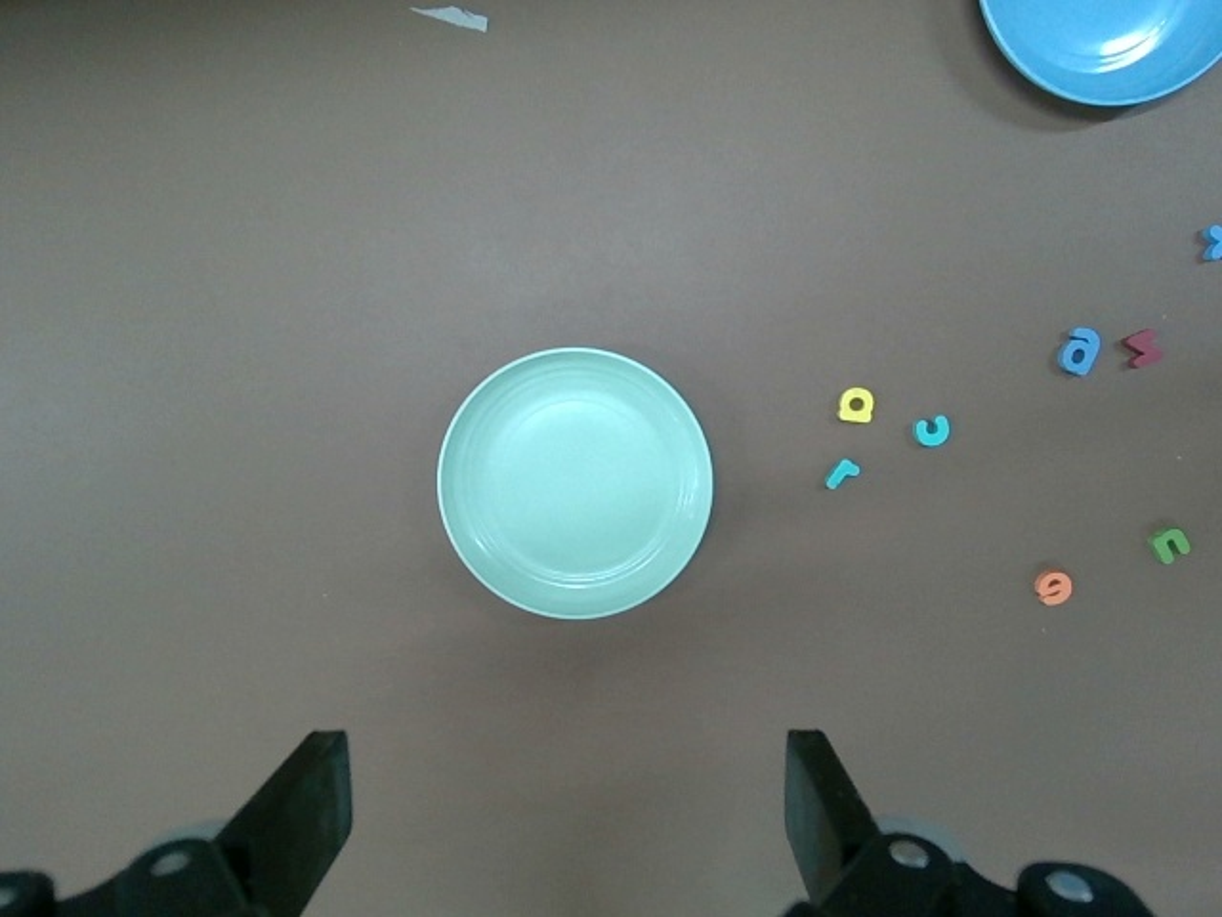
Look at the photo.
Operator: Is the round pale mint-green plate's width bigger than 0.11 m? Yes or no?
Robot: Yes.
